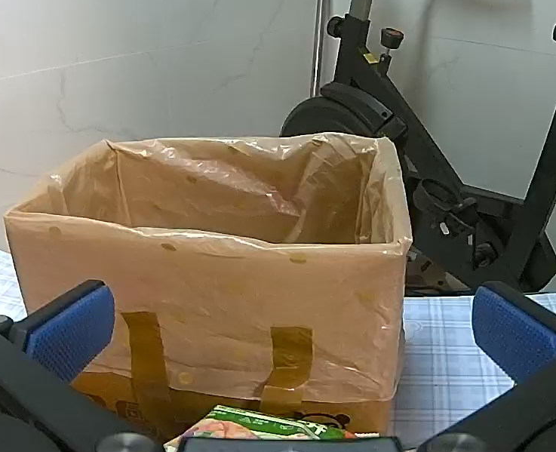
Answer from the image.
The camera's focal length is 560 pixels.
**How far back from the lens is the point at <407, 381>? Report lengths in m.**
0.54

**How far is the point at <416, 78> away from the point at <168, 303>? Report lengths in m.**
1.33

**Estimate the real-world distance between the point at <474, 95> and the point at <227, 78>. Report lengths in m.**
0.69

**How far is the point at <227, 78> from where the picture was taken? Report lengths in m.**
1.55

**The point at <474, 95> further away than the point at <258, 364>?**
Yes.

